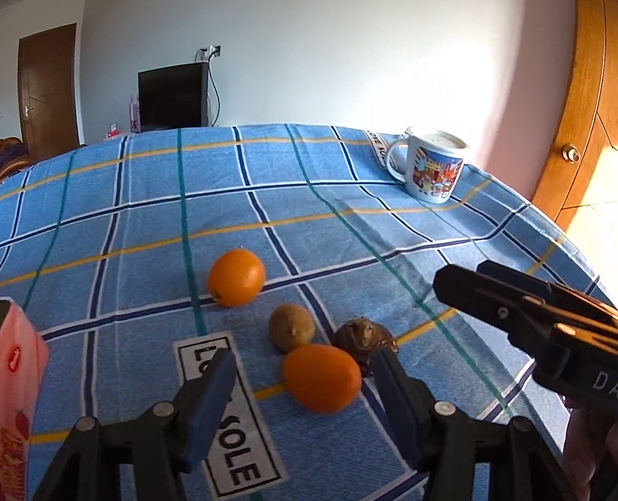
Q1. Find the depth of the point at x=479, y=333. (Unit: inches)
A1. 7.1 inches.

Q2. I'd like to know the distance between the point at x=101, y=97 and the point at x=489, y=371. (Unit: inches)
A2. 148.0 inches.

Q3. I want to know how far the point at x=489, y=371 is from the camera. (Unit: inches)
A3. 6.0 inches.

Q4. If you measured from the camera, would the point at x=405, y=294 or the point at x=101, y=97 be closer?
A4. The point at x=405, y=294.

